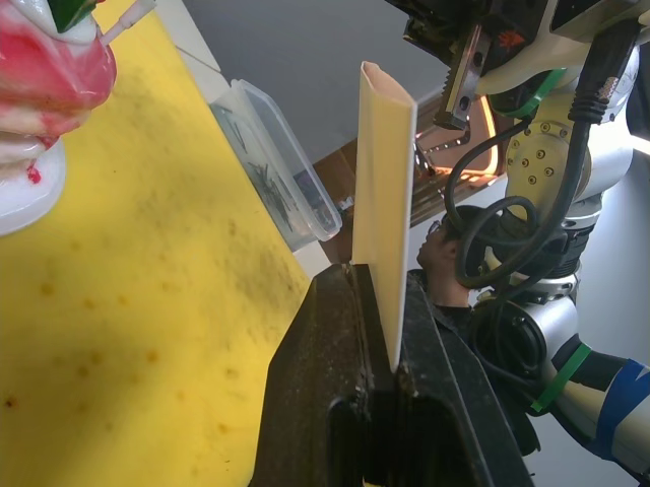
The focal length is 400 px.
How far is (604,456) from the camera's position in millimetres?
301

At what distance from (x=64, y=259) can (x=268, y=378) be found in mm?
145

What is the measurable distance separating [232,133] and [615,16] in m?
0.38

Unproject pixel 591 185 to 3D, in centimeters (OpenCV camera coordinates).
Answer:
(16.9, -3.9, 25.4)

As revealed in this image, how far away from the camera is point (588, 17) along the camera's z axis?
0.15 m

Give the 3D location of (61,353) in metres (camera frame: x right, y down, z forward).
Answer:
(-0.095, 0.038, 0.145)

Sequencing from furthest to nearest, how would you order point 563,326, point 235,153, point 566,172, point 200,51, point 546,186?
1. point 200,51
2. point 235,153
3. point 563,326
4. point 546,186
5. point 566,172

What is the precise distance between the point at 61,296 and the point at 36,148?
5.6 centimetres

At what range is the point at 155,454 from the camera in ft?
0.53

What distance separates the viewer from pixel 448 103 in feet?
0.55

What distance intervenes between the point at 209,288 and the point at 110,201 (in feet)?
0.26

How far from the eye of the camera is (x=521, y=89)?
0.20 metres

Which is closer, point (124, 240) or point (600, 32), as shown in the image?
point (600, 32)

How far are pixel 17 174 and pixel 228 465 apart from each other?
0.513ft

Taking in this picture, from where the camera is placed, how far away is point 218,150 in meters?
0.39

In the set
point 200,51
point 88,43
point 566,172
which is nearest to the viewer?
point 88,43

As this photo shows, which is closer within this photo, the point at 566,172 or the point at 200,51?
the point at 566,172

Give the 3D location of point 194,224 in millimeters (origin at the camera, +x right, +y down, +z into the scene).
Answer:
(-89, -15, 275)

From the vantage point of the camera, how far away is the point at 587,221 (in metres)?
0.29

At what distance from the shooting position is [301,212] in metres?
0.47

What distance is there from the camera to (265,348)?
11.12 inches

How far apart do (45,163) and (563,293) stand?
0.36 m

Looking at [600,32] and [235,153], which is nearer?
[600,32]
